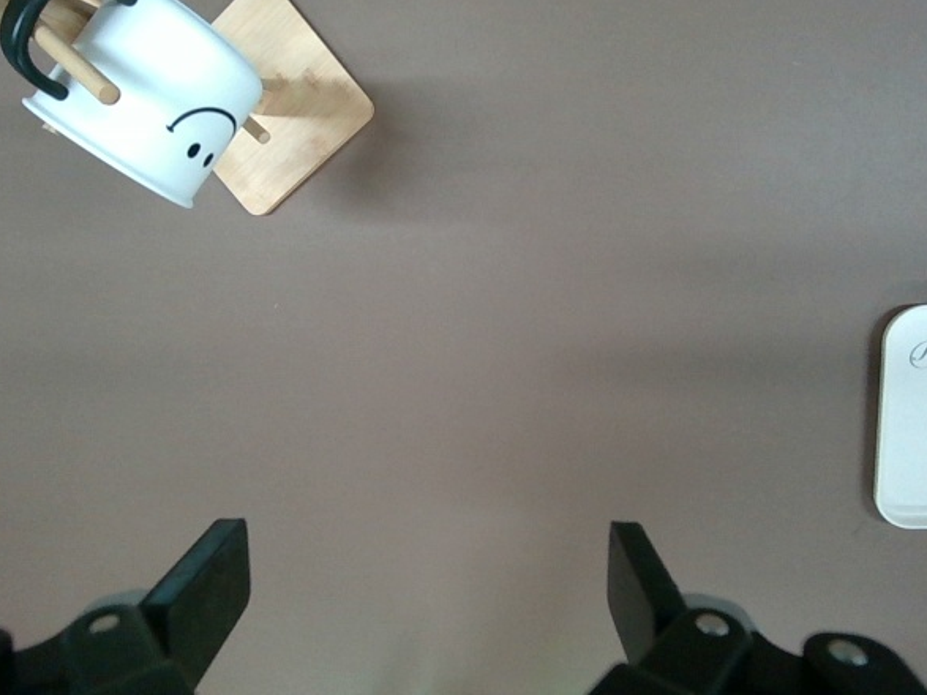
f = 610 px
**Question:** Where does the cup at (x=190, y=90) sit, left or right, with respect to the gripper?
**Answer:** Left

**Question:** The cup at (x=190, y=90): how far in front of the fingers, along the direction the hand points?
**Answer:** 0.164 m

